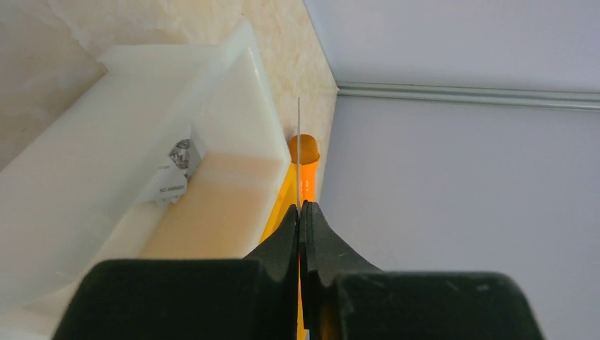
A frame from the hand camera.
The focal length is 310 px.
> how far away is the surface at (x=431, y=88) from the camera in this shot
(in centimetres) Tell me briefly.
Seen from the camera, the surface at (x=431, y=88) lies at a depth of 69.6 cm.
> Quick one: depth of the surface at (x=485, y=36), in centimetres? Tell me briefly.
From the lens, the surface at (x=485, y=36) is about 49.7 cm away.
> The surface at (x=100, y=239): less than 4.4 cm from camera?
No.
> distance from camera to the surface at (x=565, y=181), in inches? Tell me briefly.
From the lens, the surface at (x=565, y=181) is about 24.1 in away.
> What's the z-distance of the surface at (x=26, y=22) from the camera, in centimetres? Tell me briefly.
Measured from the camera, the surface at (x=26, y=22) is 13.7 cm away.
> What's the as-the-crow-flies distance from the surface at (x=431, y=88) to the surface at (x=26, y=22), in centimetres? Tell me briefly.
Measured point to point, the surface at (x=431, y=88) and the surface at (x=26, y=22) are 70.7 cm apart.
